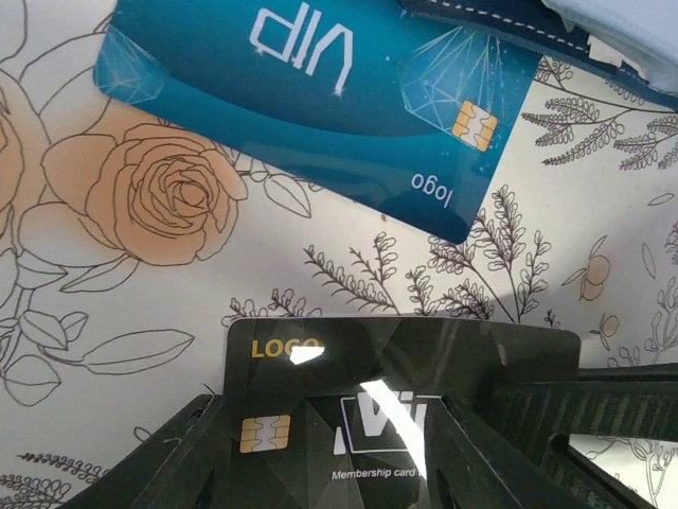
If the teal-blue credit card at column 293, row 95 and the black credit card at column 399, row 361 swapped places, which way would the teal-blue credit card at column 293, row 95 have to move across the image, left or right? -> right
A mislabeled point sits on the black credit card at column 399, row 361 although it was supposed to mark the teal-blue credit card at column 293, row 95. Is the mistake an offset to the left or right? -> right
